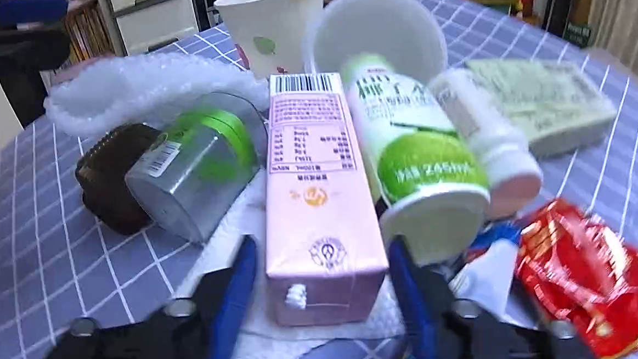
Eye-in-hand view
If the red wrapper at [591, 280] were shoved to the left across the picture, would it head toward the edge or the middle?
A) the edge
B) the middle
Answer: B
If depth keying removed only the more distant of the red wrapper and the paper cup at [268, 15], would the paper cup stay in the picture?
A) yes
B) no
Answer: B
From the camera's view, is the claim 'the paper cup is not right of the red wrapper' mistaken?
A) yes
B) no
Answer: B
